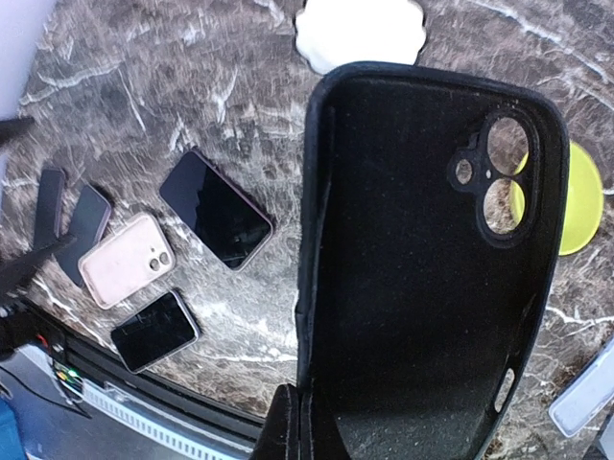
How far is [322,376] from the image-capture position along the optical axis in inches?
3.53

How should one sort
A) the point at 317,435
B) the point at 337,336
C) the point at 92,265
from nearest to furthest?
the point at 317,435 → the point at 337,336 → the point at 92,265

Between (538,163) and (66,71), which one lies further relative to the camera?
(66,71)

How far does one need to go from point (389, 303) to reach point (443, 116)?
49 millimetres

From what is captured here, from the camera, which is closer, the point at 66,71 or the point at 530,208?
the point at 530,208

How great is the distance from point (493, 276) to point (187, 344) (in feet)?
1.242

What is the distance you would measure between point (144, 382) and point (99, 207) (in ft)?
0.834

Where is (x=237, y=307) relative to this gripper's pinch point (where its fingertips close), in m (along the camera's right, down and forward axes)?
(-0.070, 0.036, 0.273)

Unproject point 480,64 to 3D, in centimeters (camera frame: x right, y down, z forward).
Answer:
(20.8, -18.9, 30.2)

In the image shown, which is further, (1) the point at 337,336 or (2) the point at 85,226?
(2) the point at 85,226

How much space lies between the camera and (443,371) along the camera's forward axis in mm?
87

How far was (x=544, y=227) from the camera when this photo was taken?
75mm

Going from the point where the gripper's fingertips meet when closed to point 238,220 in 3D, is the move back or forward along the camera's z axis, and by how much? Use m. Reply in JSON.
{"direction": "forward", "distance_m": 0.257}

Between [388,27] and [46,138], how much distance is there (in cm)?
54.3

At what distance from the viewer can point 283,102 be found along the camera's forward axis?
34.8 cm

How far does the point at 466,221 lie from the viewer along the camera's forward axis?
0.077 m

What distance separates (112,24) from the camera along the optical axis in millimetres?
396

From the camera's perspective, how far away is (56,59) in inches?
16.71

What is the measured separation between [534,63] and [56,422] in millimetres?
975

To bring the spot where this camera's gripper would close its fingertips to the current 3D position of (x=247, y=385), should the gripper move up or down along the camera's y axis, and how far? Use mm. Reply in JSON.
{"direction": "down", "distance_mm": 137}

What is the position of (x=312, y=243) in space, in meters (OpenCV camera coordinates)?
(0.003, 0.003, 0.076)

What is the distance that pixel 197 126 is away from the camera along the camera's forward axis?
0.369 meters

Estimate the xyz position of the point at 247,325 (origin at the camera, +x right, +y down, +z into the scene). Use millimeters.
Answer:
(-58, 109, 365)

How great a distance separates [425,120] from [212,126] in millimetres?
335

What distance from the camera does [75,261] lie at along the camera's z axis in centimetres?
40.9

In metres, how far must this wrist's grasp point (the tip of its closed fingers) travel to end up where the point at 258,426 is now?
0.341

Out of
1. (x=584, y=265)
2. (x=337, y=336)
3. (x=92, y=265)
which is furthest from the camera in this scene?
(x=92, y=265)
